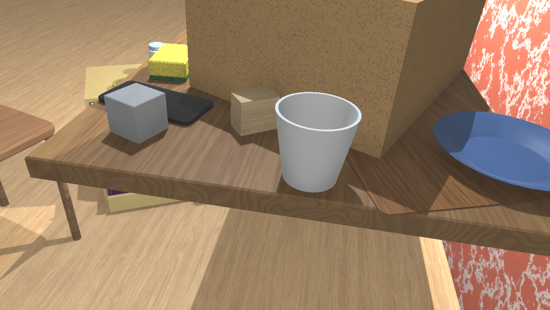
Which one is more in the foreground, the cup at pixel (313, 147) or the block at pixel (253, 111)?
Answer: The cup
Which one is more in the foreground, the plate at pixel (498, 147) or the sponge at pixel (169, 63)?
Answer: The plate
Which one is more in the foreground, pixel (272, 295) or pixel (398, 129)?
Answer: Pixel (398, 129)
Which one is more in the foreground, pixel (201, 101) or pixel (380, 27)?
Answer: Pixel (380, 27)
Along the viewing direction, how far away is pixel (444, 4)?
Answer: 45.6 centimetres
